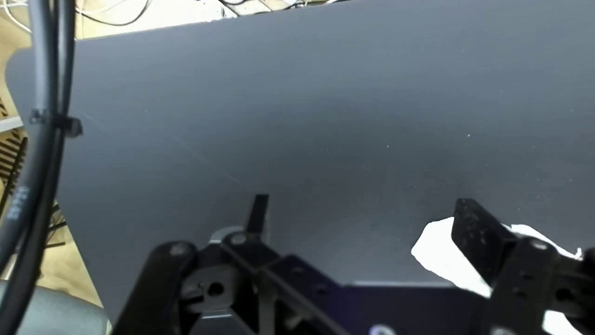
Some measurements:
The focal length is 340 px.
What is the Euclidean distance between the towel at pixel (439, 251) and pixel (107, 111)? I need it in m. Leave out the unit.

0.594

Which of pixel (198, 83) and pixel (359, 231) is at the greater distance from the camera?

pixel (359, 231)

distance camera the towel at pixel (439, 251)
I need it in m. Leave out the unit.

0.592

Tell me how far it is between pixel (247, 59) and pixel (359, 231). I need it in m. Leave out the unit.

0.337

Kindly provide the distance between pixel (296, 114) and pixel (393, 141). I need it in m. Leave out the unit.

0.157

